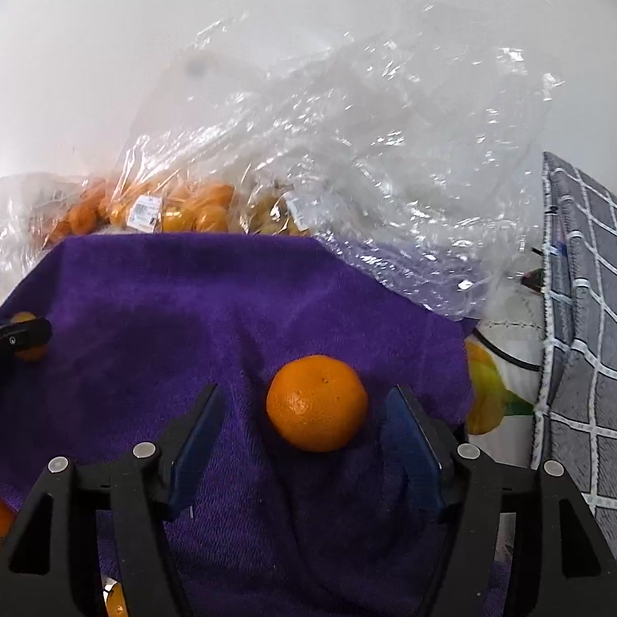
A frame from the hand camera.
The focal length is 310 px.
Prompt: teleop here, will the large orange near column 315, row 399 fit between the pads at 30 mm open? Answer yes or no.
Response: no

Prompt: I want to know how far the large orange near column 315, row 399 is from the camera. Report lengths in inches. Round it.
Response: I'd say 5 in.

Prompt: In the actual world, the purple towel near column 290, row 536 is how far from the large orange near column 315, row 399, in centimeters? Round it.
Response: Close to 6 cm.

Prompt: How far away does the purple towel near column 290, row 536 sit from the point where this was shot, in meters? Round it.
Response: Roughly 0.10 m from the viewpoint.

